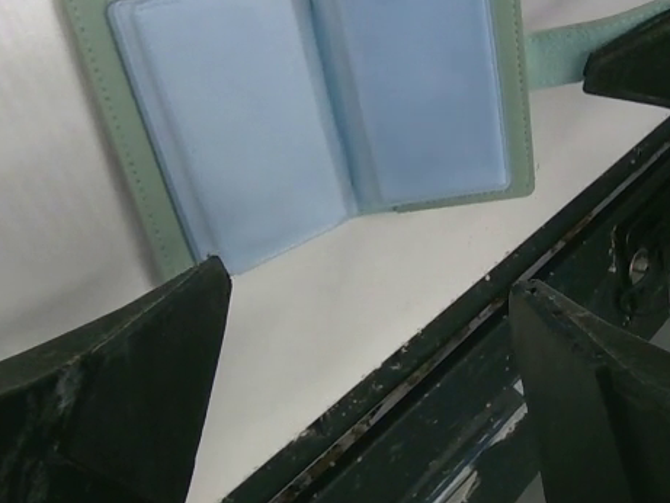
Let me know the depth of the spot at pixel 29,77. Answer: 17.0 centimetres.
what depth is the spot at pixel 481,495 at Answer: 34.0 centimetres.
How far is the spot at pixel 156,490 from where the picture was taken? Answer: 11.7 centimetres.
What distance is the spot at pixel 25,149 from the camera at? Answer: 17.4 centimetres.
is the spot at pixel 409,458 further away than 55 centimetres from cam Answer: No.
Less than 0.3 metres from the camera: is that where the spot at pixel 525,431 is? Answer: No.
